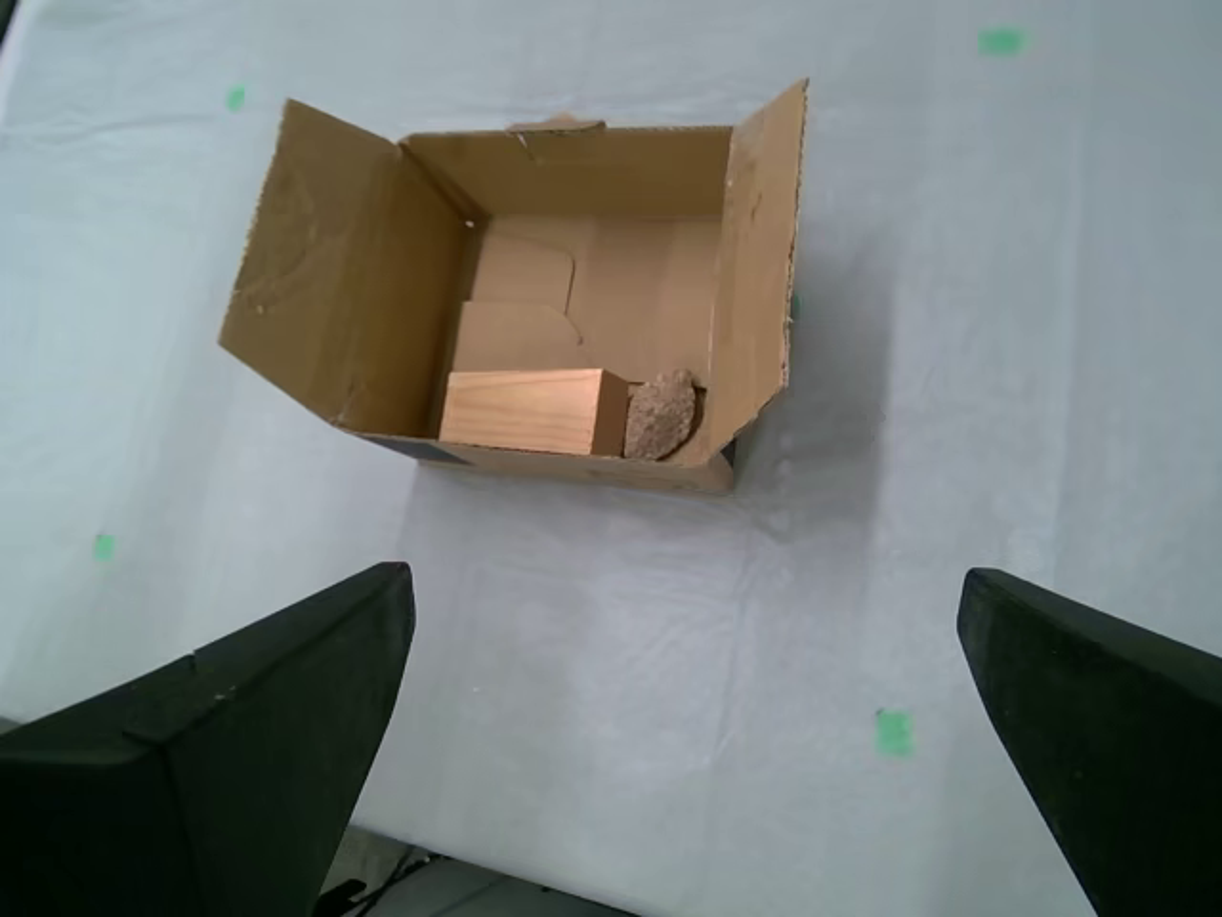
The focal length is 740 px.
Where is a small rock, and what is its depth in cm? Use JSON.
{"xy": [663, 402], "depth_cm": 47.9}
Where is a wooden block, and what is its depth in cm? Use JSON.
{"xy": [569, 411], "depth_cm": 45.8}
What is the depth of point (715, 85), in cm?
55.5
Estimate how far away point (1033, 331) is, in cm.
45.6
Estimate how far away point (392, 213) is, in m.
0.487
